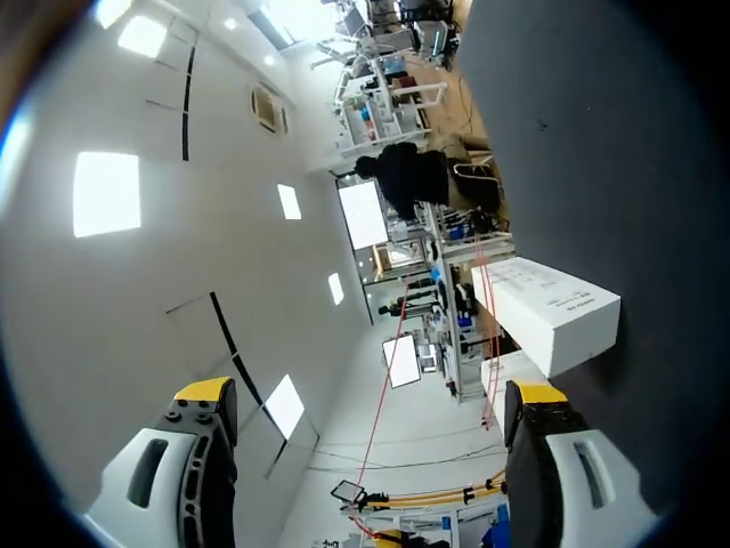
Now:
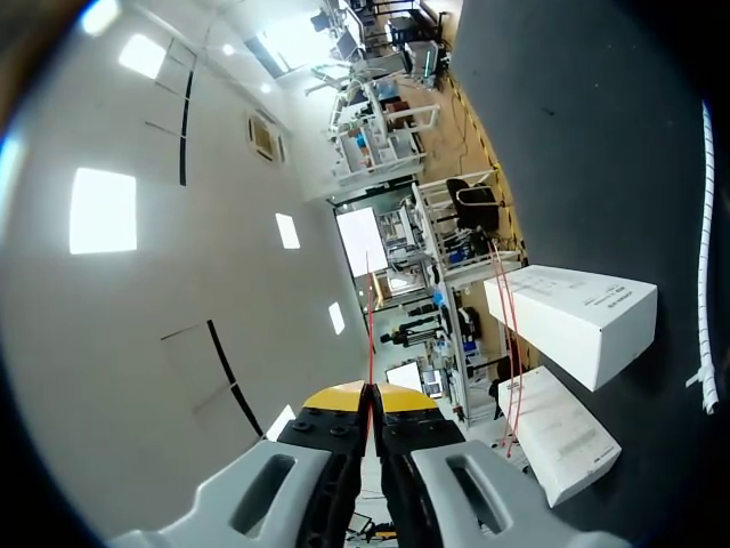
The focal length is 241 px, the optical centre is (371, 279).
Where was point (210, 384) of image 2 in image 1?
[212, 353]
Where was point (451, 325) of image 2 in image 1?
[447, 301]
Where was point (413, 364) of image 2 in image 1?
[409, 337]
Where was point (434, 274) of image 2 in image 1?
[432, 250]
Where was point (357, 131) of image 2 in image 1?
[362, 105]
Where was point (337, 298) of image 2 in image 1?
[336, 269]
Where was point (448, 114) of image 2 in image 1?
[455, 93]
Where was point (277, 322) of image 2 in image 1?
[278, 292]
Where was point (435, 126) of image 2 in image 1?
[441, 103]
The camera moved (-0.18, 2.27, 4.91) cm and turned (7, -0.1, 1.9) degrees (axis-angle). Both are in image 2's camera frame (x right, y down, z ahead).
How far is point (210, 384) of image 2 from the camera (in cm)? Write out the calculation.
In image 1: (212, 353)
Lens distortion: too large to triangulate
Estimated depth ≈ 145.9 cm
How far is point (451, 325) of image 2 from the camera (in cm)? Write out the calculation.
In image 1: (447, 301)
Lens distortion: small
With the camera's turn undone = (447, 301) rotated by (-7, 0.1, -1.9) degrees = (450, 329)
Disparity in y = 329 − 325 = 4 px, too small to triangulate
Estimated depth ≈ 182.0 cm
